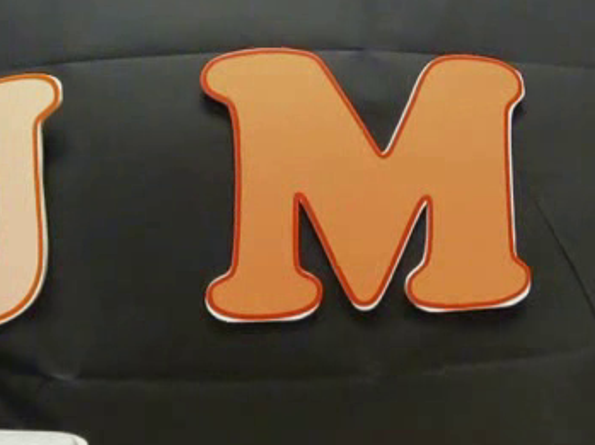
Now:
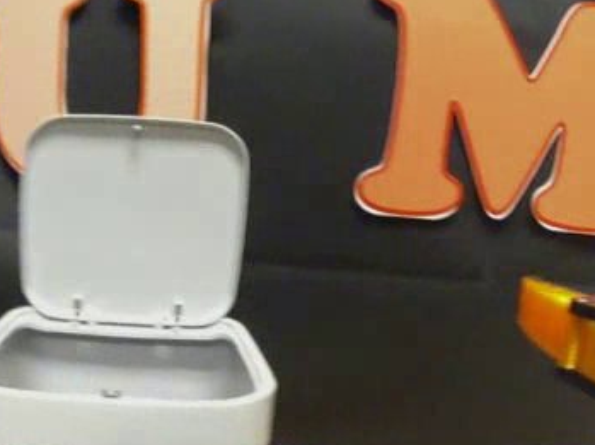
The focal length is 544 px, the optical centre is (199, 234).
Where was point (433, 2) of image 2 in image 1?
[265, 91]
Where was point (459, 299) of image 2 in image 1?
[342, 397]
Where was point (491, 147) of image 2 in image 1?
[348, 235]
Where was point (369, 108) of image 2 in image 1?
[210, 212]
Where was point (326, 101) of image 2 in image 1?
[166, 209]
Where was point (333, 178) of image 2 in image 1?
[183, 289]
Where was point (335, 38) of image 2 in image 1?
[170, 143]
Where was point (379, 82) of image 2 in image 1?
[218, 184]
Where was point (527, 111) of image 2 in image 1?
[384, 190]
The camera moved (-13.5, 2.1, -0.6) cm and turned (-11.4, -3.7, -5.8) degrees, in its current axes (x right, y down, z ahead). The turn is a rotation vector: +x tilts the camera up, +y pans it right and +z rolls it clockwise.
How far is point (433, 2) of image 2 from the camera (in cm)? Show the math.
In image 1: (265, 91)
Lens distortion: too large to triangulate
Estimated depth ≈ 53.5 cm
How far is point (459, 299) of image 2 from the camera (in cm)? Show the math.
In image 1: (342, 397)
Lens distortion: too large to triangulate
Estimated depth ≈ 61.7 cm
